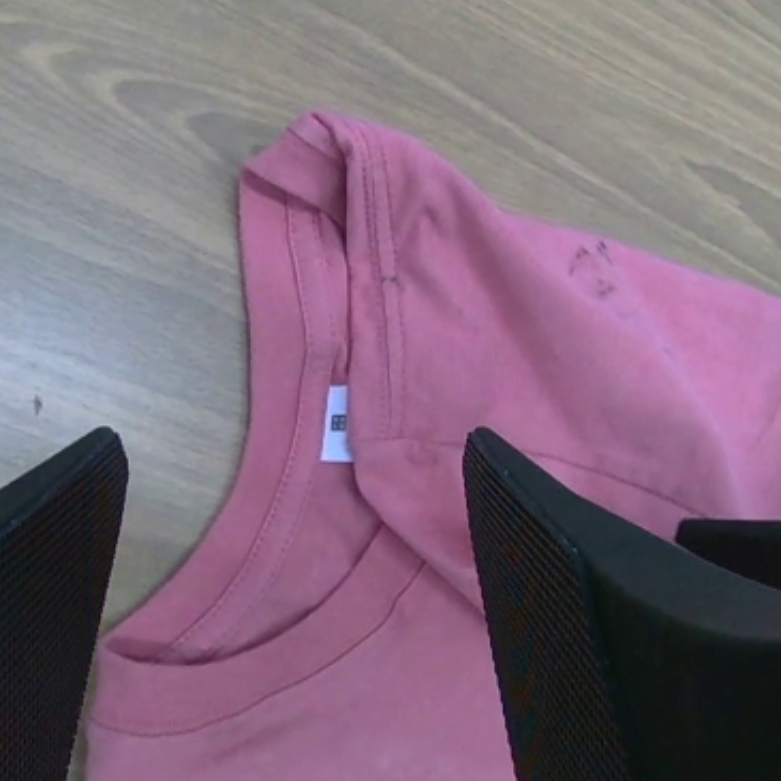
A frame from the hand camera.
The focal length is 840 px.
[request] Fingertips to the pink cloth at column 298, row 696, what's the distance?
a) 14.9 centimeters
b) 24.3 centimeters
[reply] a
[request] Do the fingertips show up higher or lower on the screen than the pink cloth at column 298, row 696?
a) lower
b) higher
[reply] b
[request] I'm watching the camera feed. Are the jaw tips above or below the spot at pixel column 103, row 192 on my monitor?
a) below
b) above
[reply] a
